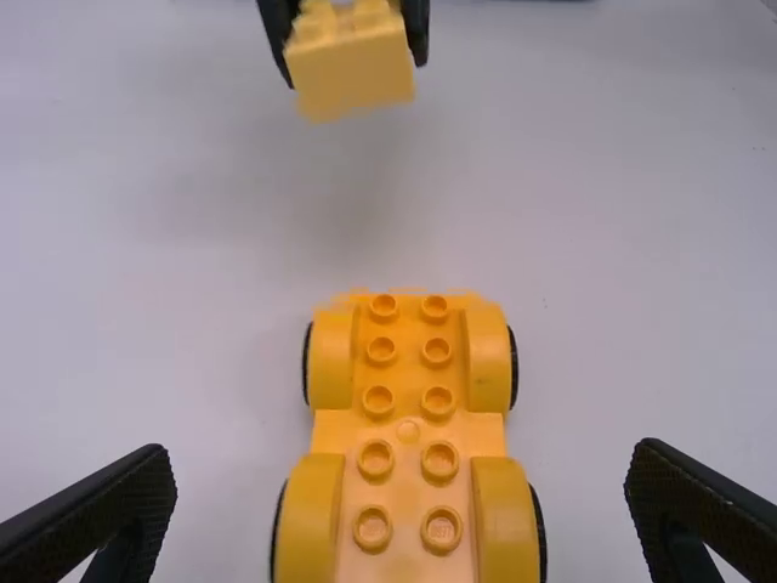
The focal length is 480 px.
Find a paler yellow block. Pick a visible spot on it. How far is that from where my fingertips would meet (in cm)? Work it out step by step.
Where the fingertips would meet: pixel (401, 468), depth ~ 9.5 cm
Paler yellow block: pixel (346, 54), depth ~ 12.0 cm
Forward = object depth - fingertip depth = 12.0 - 9.5 = 2.5 cm
Right of the fingertips ~ -1.4 cm
Down from the fingertips ~ -9.6 cm
Distance = sqrt(forward**2 + right**2 + down**2) = sqrt(2.5**2 + (-1.4)**2 + (-9.6)**2) = 10.0 cm
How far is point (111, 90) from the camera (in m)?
0.28
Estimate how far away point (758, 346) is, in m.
0.17
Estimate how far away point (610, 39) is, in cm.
32.8
